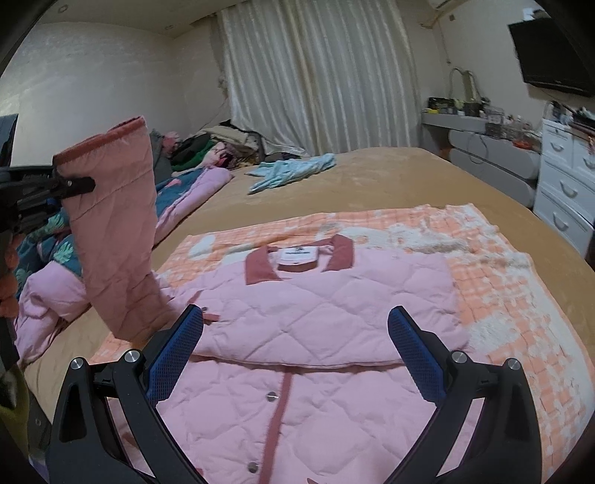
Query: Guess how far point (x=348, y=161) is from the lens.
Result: 1280 mm
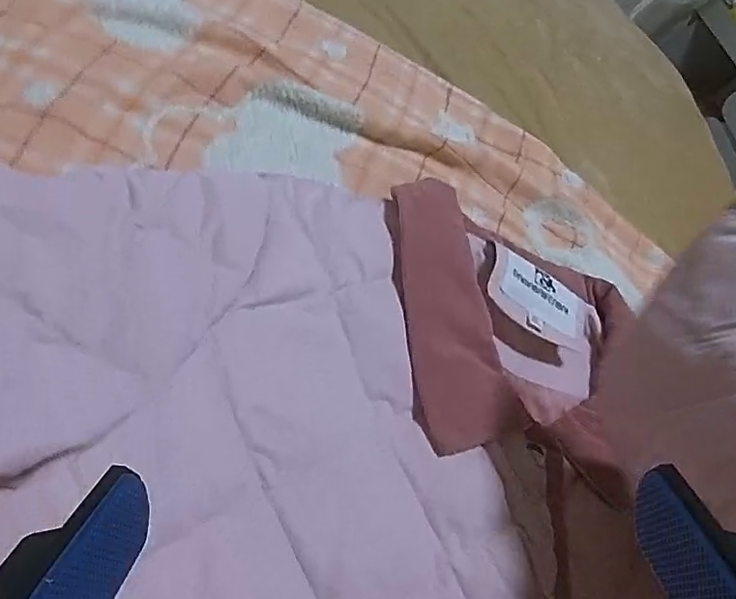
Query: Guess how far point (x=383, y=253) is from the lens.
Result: 337 mm
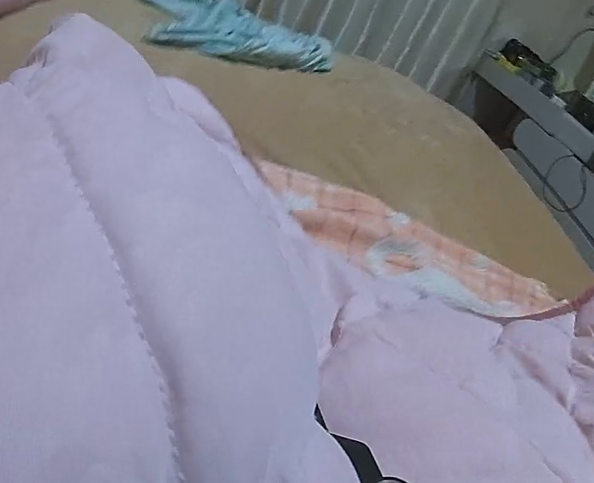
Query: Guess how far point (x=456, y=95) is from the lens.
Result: 2702 mm
